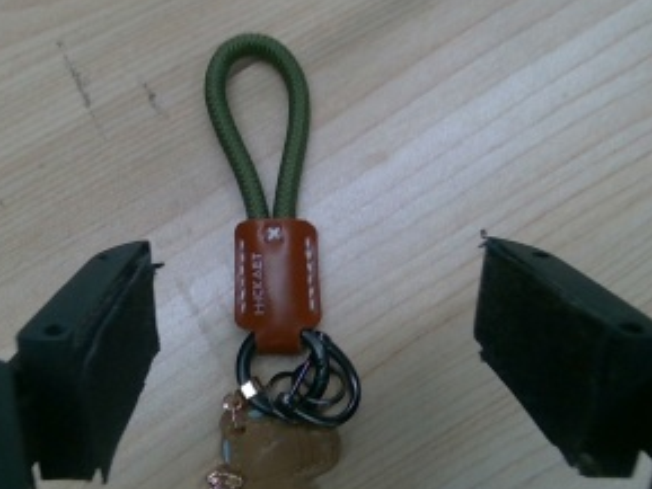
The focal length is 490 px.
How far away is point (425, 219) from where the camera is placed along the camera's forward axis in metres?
0.161

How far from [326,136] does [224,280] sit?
5.8 centimetres

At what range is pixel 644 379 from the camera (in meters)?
0.073

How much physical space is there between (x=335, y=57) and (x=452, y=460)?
0.133 meters

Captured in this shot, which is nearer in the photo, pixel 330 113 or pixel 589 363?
pixel 589 363

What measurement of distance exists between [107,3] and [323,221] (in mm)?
114

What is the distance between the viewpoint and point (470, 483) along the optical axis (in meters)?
0.146

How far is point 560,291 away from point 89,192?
14.3 centimetres

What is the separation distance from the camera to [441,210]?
161 millimetres

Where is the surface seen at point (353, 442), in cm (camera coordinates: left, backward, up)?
(-0.8, -14.8, -5.9)

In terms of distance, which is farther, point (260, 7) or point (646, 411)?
point (260, 7)

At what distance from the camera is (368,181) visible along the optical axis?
16.2 centimetres

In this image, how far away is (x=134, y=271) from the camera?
8.6 cm

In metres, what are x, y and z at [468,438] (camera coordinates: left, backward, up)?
(-0.041, -0.149, -0.057)

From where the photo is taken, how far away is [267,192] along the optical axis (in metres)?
0.161

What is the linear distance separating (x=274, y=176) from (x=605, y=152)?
0.105 m

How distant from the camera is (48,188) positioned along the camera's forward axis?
0.159m

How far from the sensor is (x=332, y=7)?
0.565 feet

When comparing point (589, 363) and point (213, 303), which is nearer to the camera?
point (589, 363)

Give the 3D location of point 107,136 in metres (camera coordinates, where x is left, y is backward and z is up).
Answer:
(0.076, -0.163, 0.038)

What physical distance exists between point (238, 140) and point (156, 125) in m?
0.031
